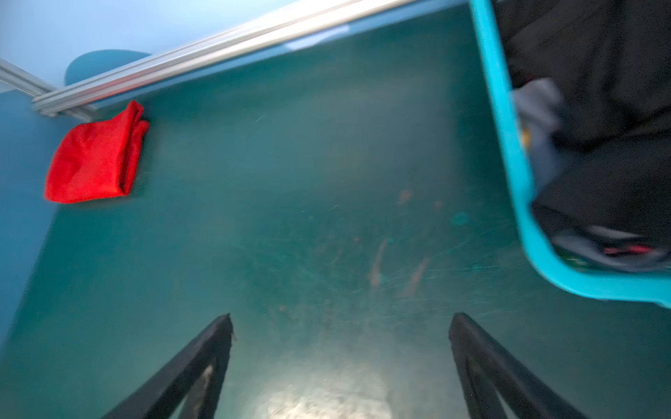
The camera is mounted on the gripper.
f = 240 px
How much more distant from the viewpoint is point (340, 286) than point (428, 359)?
approx. 5.2 centimetres

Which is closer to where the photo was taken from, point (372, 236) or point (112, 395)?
point (372, 236)

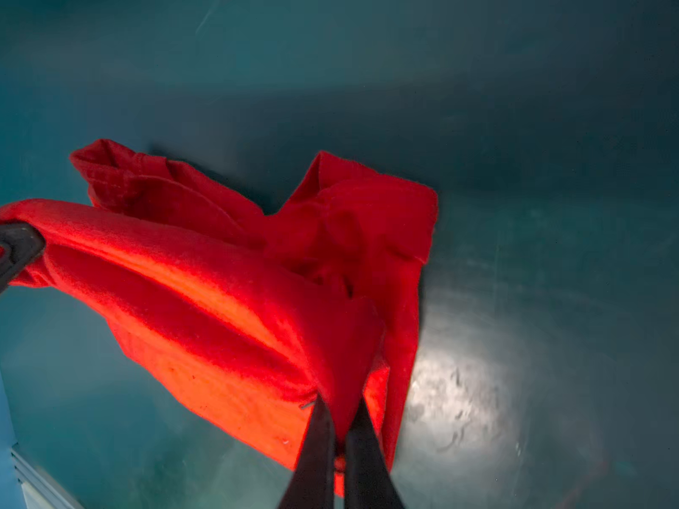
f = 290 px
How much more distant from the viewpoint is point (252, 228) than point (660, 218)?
approx. 5.8 centimetres

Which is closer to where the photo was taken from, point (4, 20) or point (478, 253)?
point (478, 253)

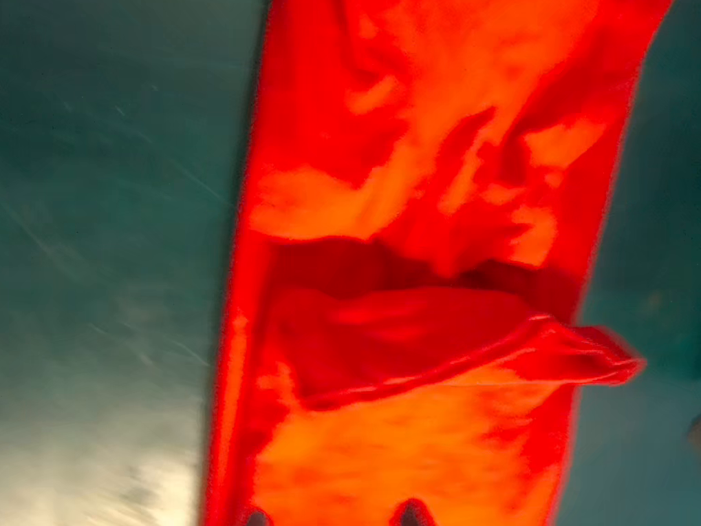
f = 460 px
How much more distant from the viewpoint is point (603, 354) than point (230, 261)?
approx. 5.7 centimetres

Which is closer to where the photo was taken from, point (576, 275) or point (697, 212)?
point (576, 275)

